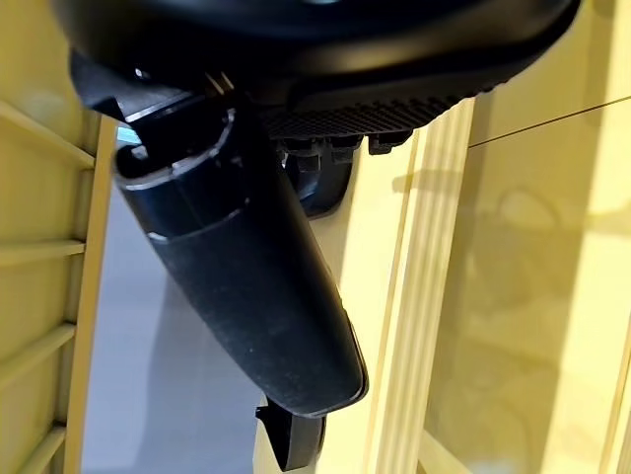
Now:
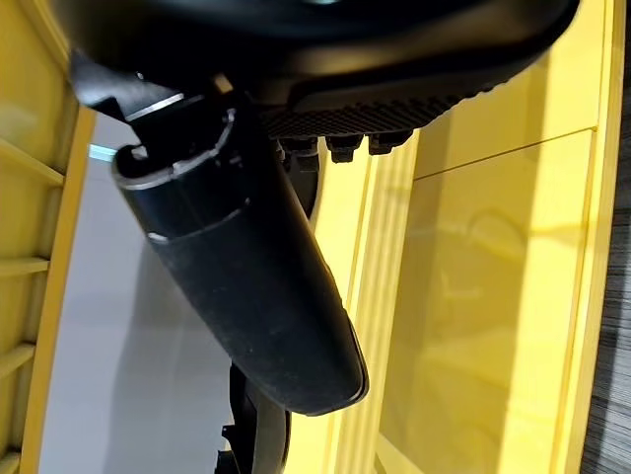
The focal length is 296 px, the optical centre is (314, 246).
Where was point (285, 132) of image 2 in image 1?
on the gripper
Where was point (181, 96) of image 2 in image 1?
on the gripper
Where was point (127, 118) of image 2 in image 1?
on the gripper
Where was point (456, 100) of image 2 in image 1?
on the gripper
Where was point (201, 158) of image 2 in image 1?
on the gripper
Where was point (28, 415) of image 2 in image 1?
[71, 391]
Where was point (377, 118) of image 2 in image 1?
on the gripper
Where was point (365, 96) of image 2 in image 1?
on the gripper
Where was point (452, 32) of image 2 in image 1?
on the gripper
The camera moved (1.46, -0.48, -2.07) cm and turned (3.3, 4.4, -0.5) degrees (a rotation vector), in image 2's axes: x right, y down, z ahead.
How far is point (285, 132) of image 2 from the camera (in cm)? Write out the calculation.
Match in image 1: it moves with the camera, so can't triangulate
Depth ≈ 7.7 cm
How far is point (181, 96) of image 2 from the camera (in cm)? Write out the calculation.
Match in image 1: it moves with the camera, so can't triangulate
Depth ≈ 4.6 cm
